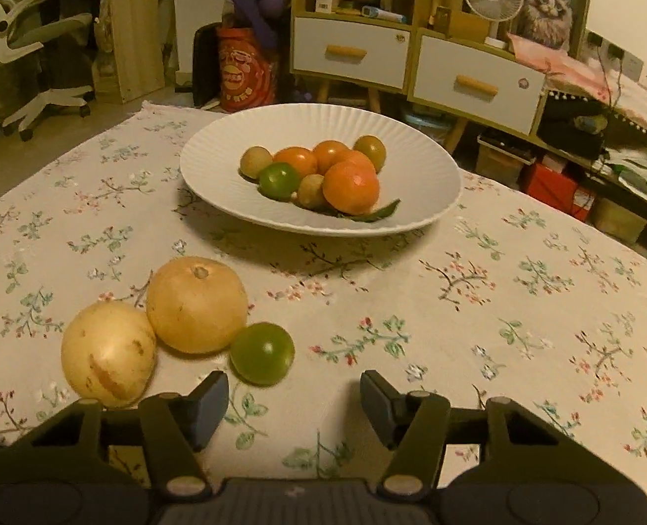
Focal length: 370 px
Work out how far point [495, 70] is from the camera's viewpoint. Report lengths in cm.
83.8cm
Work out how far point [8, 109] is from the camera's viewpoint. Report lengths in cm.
131.2cm
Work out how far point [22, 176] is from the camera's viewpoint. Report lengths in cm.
98.7cm
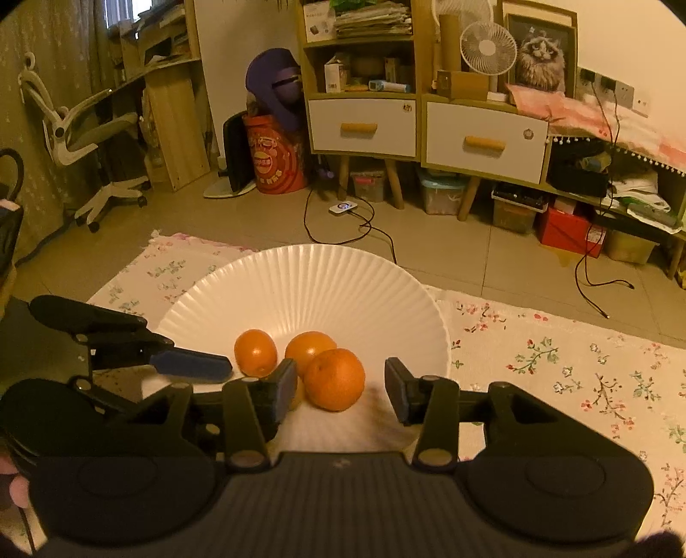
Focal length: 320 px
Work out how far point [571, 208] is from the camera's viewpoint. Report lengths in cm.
78.0cm
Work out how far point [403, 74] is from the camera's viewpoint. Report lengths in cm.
85.6cm
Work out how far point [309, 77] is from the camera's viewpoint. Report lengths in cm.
90.3cm
